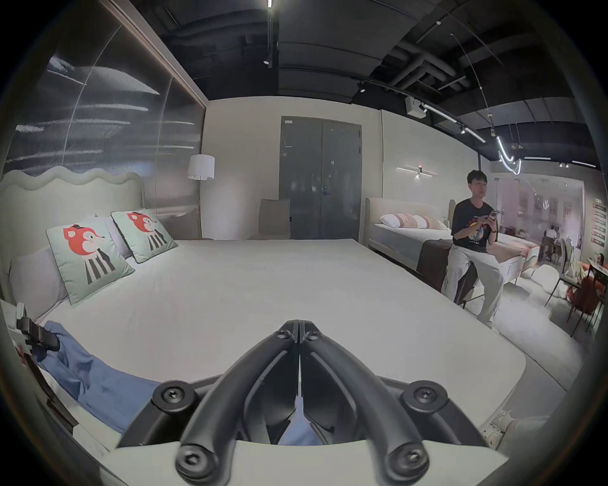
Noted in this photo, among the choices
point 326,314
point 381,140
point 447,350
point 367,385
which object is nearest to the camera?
point 367,385

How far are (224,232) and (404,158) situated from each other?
366.0cm

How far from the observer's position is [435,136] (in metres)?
2.896

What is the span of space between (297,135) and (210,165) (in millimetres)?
1515

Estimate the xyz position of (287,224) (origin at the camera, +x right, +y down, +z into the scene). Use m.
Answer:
(-0.195, -0.224, 2.084)

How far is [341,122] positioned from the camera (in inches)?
105.76

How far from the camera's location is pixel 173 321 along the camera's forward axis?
38.6 cm

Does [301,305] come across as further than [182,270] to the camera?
No

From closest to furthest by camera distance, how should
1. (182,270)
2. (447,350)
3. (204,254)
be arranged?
(447,350)
(182,270)
(204,254)

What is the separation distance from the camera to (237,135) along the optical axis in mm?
2538

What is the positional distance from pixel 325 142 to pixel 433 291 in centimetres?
290.0

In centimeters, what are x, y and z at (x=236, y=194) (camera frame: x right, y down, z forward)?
(-111.3, -82.1, 275.9)

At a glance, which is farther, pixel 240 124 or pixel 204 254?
pixel 240 124

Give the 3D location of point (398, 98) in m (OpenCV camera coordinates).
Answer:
(2.013, -3.102, 2.651)

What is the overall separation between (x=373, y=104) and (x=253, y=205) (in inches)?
118.51

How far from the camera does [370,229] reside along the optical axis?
2.972 metres

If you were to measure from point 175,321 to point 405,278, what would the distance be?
88.4 cm

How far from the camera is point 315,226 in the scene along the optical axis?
307.4 centimetres

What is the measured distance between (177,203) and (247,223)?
1186 mm

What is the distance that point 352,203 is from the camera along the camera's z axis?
306.3 centimetres

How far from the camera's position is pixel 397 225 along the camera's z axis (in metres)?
2.568

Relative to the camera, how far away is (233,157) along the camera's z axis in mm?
2613

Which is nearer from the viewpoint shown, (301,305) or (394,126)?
(301,305)
